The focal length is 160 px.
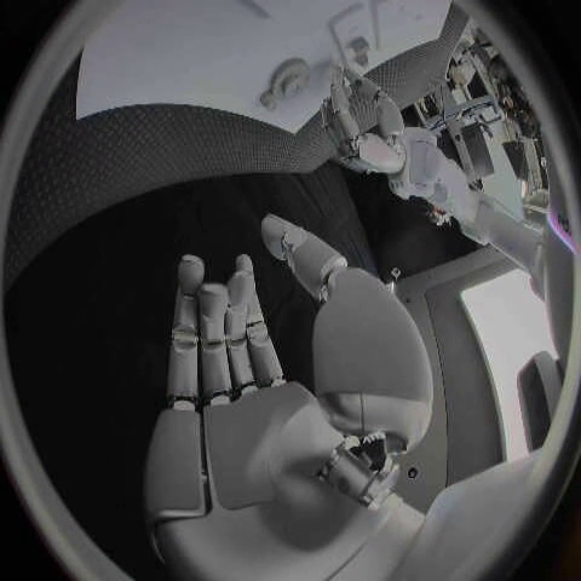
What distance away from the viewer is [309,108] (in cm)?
24.9

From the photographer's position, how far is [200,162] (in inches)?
8.81

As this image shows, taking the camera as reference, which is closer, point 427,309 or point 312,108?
point 312,108

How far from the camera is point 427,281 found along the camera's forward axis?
2398mm

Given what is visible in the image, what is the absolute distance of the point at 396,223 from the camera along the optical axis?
244.6 centimetres

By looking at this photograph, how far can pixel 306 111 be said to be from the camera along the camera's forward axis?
0.257 metres

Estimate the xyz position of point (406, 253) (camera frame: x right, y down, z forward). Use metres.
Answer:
(2.304, -0.559, 2.643)

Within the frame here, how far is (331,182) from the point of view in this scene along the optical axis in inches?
71.45

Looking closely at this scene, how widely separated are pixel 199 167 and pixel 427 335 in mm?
2971

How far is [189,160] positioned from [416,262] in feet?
11.907

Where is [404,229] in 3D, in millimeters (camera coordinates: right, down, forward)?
(2119, -870, 2415)

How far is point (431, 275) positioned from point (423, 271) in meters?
0.218

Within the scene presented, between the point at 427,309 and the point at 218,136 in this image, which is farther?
the point at 427,309

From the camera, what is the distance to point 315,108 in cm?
25.6

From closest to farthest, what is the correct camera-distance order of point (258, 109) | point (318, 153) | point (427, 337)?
point (258, 109) < point (318, 153) < point (427, 337)

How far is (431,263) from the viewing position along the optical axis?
2445 mm

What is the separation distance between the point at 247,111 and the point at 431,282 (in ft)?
11.396

